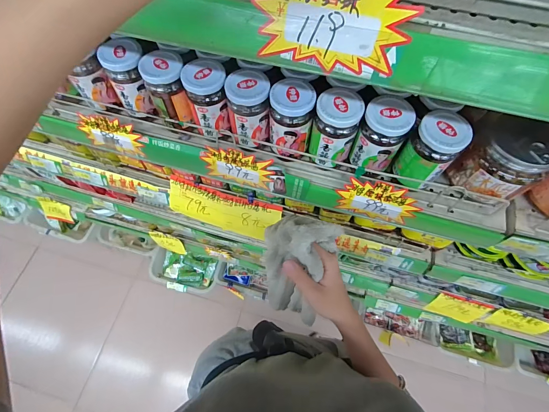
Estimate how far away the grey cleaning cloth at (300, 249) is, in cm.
40.3
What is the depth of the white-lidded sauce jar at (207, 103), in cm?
43.3
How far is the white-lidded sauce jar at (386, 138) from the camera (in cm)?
40.6
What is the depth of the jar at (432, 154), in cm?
39.7
